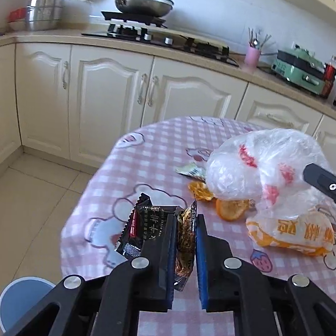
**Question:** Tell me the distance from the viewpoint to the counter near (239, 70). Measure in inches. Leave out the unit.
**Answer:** 32

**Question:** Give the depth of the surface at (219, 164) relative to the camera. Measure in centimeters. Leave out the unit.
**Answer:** 20

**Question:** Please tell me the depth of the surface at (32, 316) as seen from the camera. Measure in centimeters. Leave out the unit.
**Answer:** 5

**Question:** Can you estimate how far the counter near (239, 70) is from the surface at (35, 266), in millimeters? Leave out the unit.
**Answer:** 1215

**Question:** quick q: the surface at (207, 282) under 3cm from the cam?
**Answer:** no

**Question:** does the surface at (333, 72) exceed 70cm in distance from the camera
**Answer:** yes

